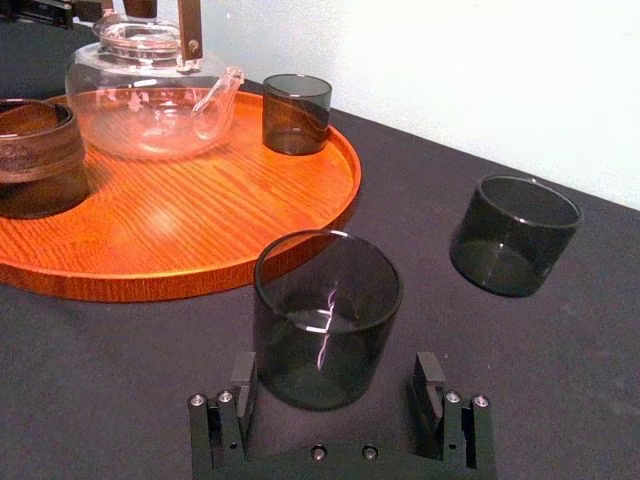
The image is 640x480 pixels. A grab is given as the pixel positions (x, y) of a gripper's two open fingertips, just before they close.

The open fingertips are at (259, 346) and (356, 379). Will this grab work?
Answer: No

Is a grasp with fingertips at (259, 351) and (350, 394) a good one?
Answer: No

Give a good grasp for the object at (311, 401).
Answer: [[226, 336], [393, 390]]

